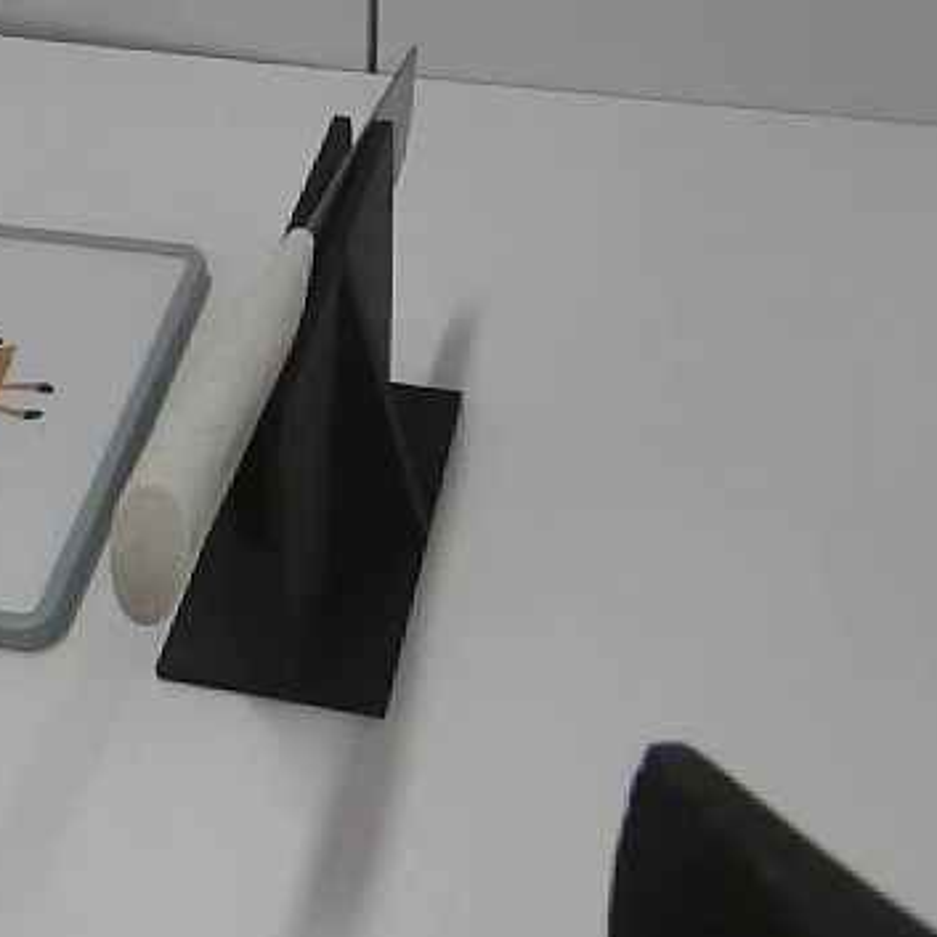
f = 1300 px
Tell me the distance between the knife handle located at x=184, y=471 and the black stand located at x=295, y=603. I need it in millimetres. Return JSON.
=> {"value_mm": 115}
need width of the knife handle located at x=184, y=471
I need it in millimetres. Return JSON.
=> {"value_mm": 21}
